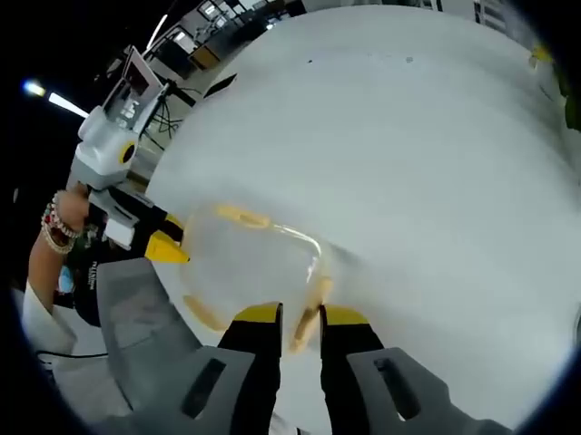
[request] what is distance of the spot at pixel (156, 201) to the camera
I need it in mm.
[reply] Around 450mm.
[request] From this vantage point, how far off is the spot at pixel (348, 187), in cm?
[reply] Estimated at 20.6cm.
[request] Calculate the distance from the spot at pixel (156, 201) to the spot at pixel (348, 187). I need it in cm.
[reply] Just about 52.8cm.
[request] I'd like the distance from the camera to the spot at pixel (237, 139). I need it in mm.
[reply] It's 328mm away.
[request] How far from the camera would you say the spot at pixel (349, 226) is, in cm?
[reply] It's 19.4cm away.
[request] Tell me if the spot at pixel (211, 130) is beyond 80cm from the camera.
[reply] no
